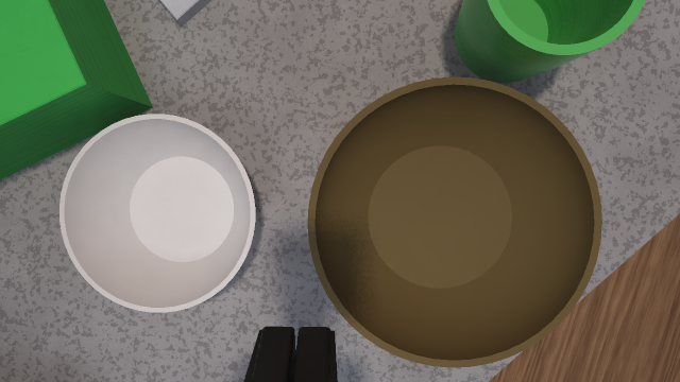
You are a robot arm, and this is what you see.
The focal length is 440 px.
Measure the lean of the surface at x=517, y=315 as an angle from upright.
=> 34°
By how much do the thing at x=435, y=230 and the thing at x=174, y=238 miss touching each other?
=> 23 mm
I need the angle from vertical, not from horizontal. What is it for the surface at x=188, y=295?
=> 24°
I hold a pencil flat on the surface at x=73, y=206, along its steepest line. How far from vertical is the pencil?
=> 22°
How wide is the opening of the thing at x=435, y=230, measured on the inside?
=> 116 mm
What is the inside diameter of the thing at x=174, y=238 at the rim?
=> 83 mm
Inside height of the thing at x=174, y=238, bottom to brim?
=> 28 mm
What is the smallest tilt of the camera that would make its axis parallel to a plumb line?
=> 3°
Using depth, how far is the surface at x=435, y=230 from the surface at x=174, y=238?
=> 129 mm
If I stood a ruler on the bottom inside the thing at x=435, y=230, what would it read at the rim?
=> 30 mm
